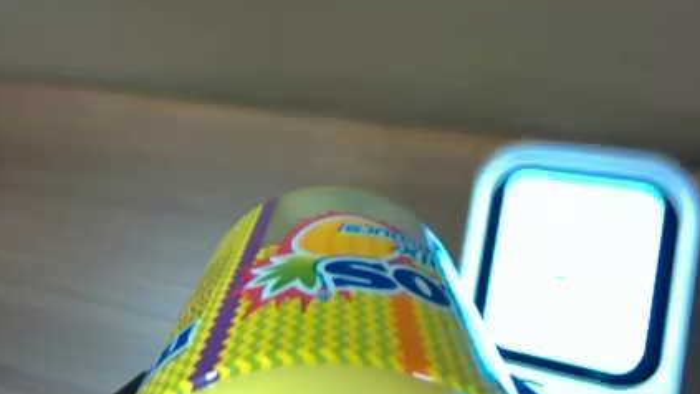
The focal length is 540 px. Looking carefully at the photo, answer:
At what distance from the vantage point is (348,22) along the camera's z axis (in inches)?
12.69

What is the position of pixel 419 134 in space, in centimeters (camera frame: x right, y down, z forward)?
(4.7, -4.3, 37.3)

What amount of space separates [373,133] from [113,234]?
8.15 inches

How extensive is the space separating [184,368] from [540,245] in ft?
0.646

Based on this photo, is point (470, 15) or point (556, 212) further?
point (470, 15)

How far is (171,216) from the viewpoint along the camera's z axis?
1.279ft

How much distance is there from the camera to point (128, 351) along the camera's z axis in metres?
0.343

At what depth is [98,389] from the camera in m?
0.335

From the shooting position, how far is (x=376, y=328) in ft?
0.218

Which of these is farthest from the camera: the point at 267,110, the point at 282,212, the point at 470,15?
the point at 267,110

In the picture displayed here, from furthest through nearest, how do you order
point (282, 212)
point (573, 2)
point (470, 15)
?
point (470, 15) > point (573, 2) > point (282, 212)

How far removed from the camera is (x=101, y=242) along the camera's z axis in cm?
39.3

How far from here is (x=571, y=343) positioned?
0.223m

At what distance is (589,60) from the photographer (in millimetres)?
291

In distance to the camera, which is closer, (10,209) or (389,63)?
(389,63)

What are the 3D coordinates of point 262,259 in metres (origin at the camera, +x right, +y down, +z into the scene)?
(-0.014, 0.010, 0.087)

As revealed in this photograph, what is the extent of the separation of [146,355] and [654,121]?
34.1 cm

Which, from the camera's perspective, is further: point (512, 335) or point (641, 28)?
point (641, 28)

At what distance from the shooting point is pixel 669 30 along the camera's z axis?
261 mm

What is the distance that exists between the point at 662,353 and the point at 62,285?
374mm

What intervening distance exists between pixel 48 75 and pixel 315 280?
53.0 cm

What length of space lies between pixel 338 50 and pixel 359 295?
29.5cm

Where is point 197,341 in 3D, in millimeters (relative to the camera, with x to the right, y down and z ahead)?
(-20, 19, 70)
